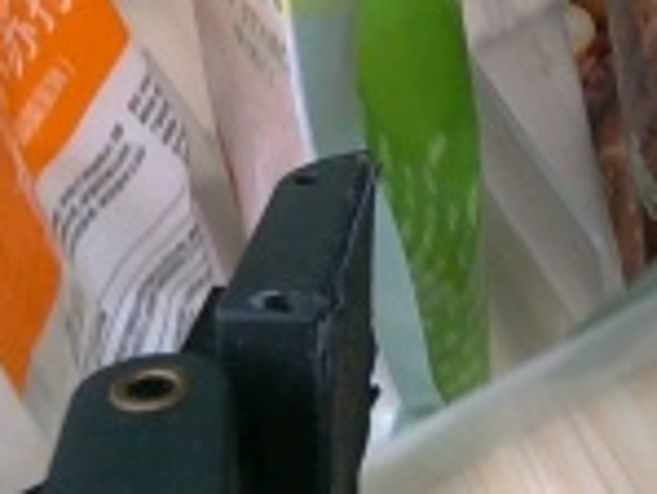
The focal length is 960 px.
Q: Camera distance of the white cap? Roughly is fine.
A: no white cap in view
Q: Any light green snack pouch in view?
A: yes
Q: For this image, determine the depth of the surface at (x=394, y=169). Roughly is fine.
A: 19 cm
